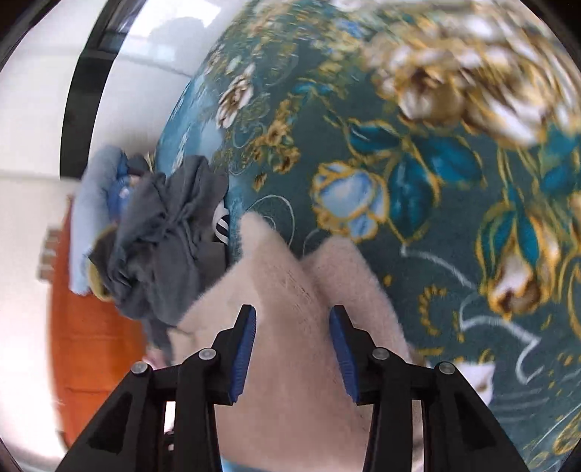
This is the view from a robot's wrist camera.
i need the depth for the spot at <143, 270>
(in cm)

31.7 cm

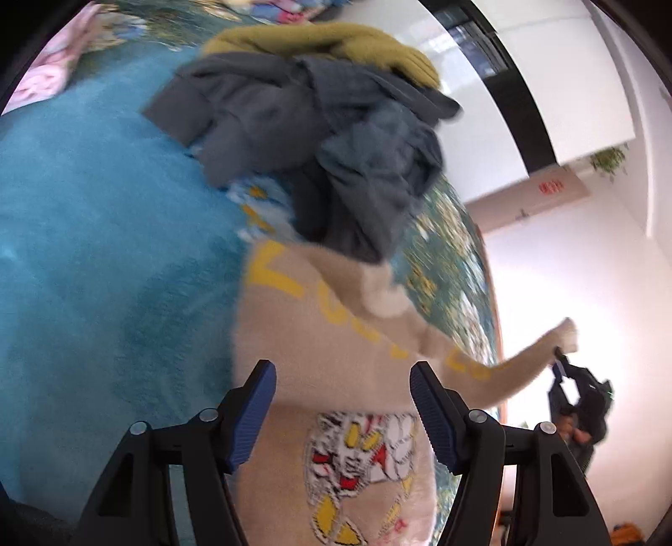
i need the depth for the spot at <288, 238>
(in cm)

28.4 cm

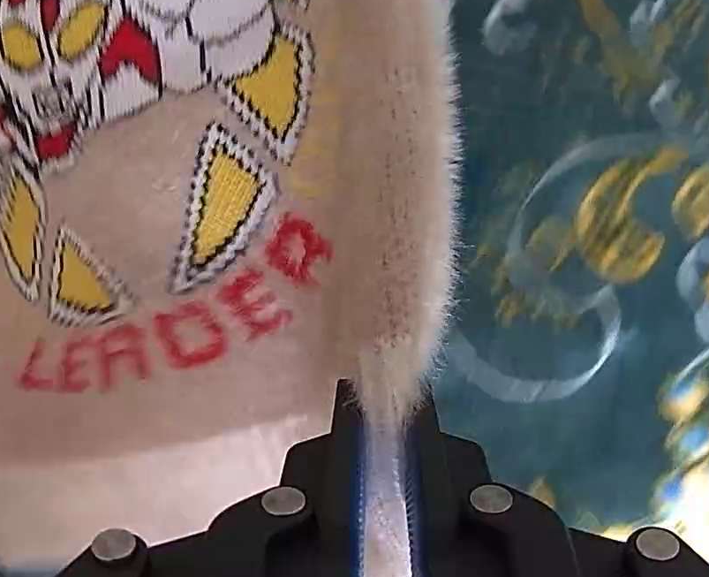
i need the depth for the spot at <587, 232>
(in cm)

21.8 cm

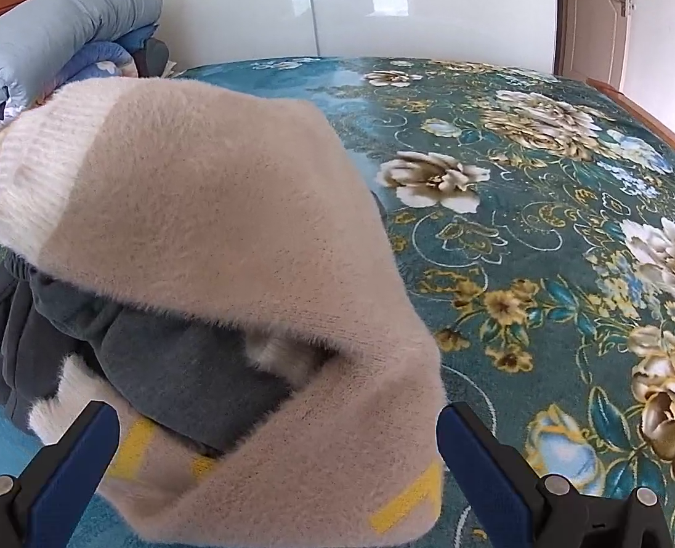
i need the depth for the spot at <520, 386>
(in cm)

27.2 cm

